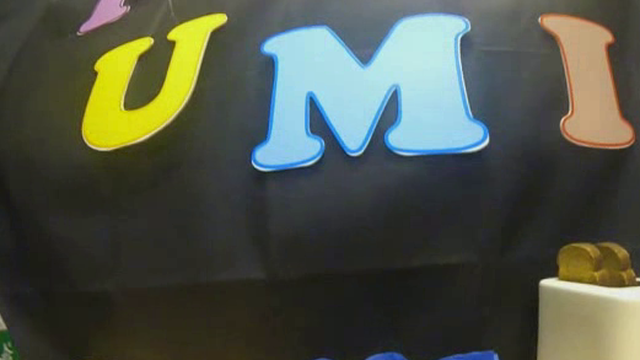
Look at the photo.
The camera sees the spot at [220, 182] at a depth of 66.5 centimeters.
In this photo, of the spot at [178, 266] and the spot at [538, 243], the one closer to the camera is the spot at [538, 243].
From the lens, the spot at [268, 286] is about 60.4 centimeters away.
Along the camera's viewing axis, the spot at [359, 257] is 58.5 centimeters out.
Looking at the spot at [627, 130] and the spot at [491, 1], what sits nearer the lens is the spot at [627, 130].
